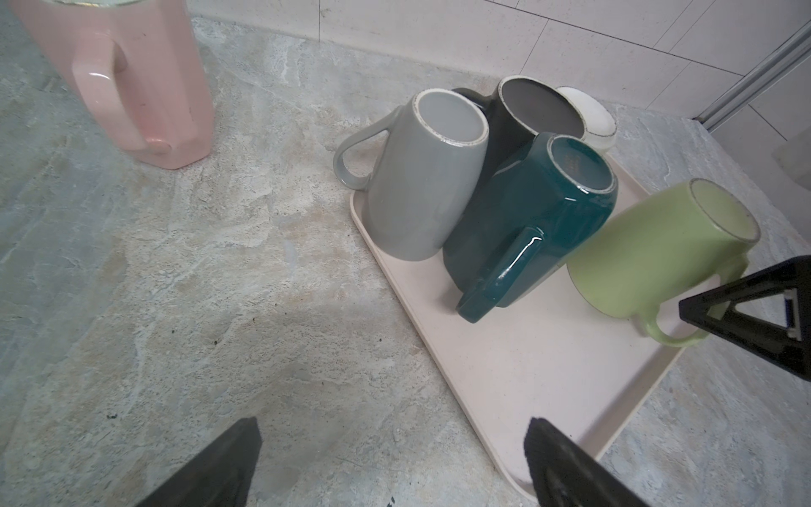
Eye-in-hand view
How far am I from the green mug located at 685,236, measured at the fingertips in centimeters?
Approximately 25.6 centimetres.
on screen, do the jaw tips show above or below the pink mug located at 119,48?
Below.
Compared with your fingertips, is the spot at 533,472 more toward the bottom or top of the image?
Bottom.
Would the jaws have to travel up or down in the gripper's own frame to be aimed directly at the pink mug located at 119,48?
Up.
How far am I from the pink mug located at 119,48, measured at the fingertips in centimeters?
Approximately 22.6 centimetres.
